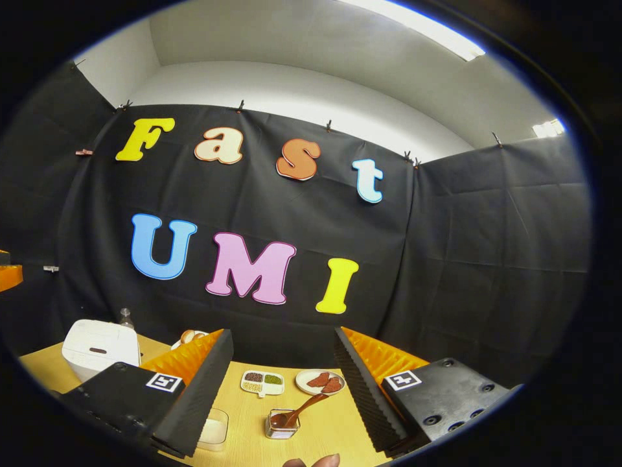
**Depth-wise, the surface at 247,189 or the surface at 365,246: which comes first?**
Checking the surface at 247,189 against the surface at 365,246, the one with less depth is the surface at 247,189.

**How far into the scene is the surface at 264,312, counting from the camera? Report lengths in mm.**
From the lens, the surface at 264,312 is about 833mm away.

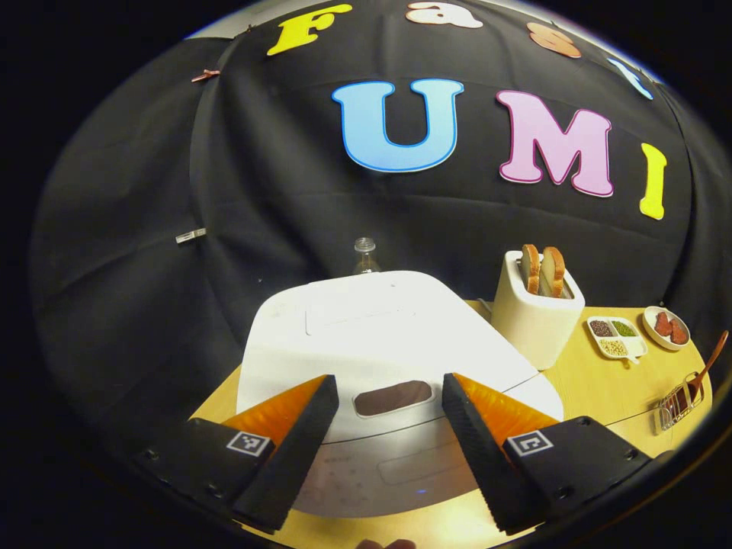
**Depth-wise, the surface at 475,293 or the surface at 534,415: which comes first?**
Checking the surface at 475,293 against the surface at 534,415, the one with less depth is the surface at 534,415.

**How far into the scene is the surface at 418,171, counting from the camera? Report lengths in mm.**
From the lens, the surface at 418,171 is about 519mm away.

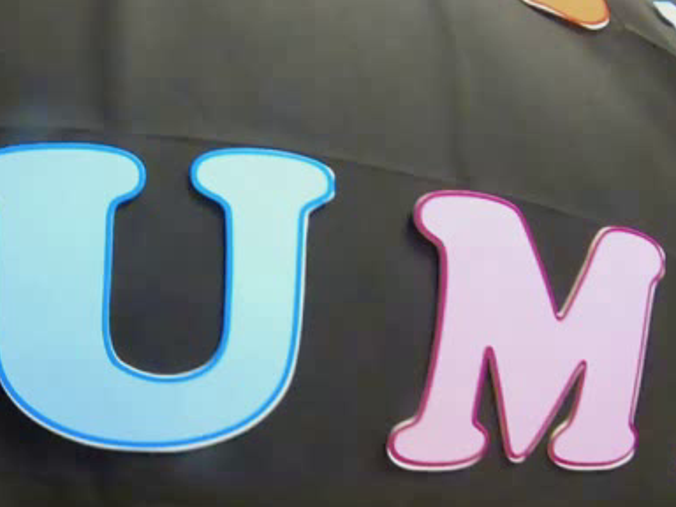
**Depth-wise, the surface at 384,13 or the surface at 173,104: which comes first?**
Checking the surface at 384,13 against the surface at 173,104, the one with less depth is the surface at 173,104.

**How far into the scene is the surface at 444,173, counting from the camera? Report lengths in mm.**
From the lens, the surface at 444,173 is about 569mm away.

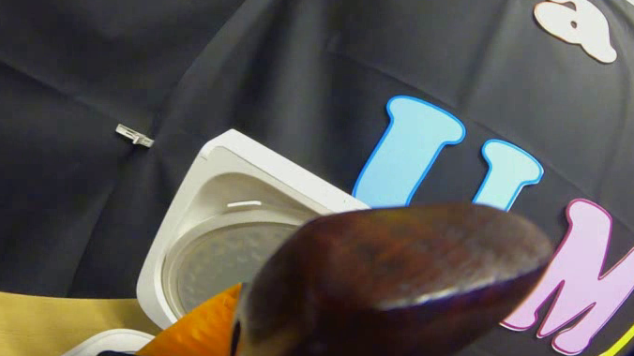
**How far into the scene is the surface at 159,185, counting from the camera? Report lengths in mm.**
From the lens, the surface at 159,185 is about 626mm away.

